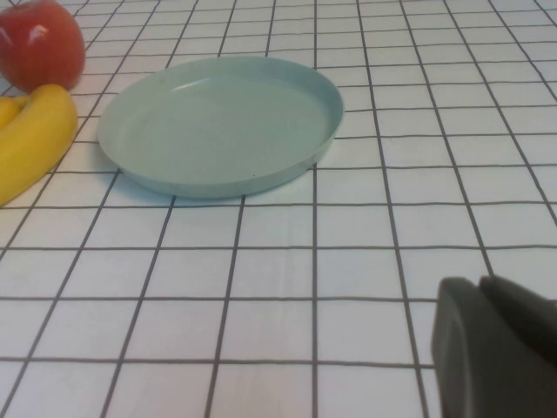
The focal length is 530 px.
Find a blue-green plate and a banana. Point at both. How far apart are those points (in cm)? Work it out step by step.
Blue-green plate: at (218, 126), depth ≈ 41.9 cm
Banana: at (37, 135), depth ≈ 37.0 cm
Difference across the image ≈ 12.0 cm
Depth difference = 41.9 − 37.0 = 4.9 cm
Total distance = √(difference across the image² + depth difference²) = √(12.0² + 4.9²) = 13.0 cm
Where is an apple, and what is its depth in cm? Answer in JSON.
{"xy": [41, 38], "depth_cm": 42.3}
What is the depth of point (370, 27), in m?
0.557
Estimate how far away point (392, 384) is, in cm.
24.5
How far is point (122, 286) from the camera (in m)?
0.300
